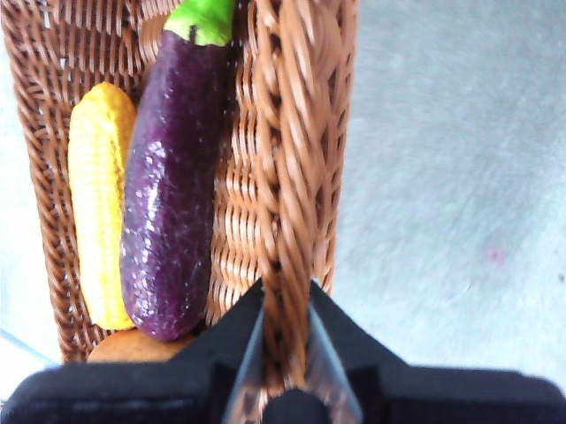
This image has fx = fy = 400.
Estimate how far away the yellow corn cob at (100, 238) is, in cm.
20.8
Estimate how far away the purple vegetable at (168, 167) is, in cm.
17.3
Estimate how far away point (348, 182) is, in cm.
29.2
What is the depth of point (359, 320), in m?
0.300
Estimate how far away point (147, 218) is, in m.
0.173
